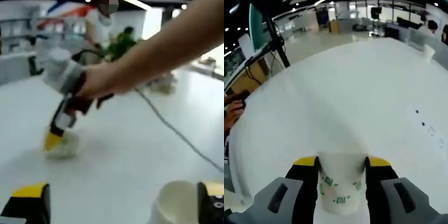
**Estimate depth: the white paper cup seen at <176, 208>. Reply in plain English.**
The distance from the camera to the white paper cup seen at <176, 208> is 156 mm.

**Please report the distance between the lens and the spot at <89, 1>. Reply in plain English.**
The depth at the spot at <89, 1> is 4668 mm.

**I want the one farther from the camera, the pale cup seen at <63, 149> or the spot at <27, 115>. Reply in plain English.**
Of the pale cup seen at <63, 149> and the spot at <27, 115>, the more remote from the camera is the spot at <27, 115>.

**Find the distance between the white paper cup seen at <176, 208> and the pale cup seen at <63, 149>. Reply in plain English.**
The real-world distance between the white paper cup seen at <176, 208> and the pale cup seen at <63, 149> is approximately 269 mm.

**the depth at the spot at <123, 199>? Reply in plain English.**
The z-distance from the camera to the spot at <123, 199> is 267 mm.

